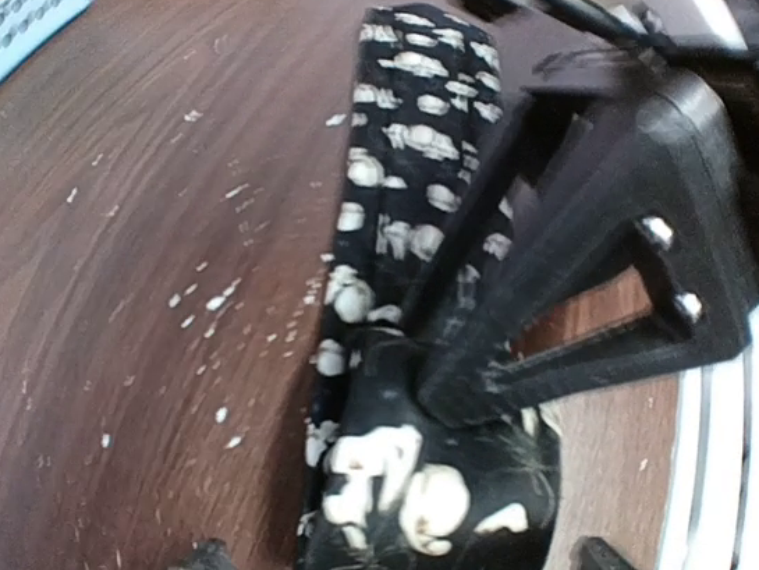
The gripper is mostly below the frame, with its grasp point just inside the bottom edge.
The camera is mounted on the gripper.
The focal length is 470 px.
If the hand keeps moving straight where it points, how far until the fingertips are level with the fabric at 429,514? Tell me briefly. Something like 0.007 metres.
Gripper needs to face the fabric at 429,514. What's the shift across and up/down? Reply in plain English. 0.005 metres right and 0.009 metres up to line up with the fabric at 429,514.
